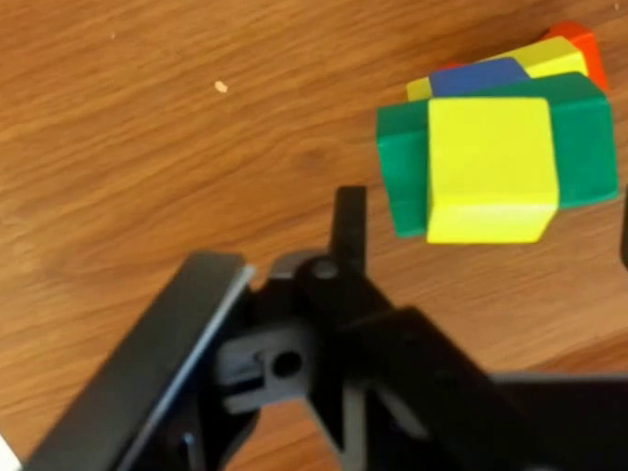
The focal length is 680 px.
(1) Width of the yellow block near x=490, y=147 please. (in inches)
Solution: 1.2 in
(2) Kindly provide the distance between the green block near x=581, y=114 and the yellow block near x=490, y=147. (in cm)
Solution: 2.5 cm
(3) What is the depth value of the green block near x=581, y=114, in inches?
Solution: 6.7 in
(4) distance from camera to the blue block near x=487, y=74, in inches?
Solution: 8.3 in
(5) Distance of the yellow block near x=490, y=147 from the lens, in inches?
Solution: 6.5 in
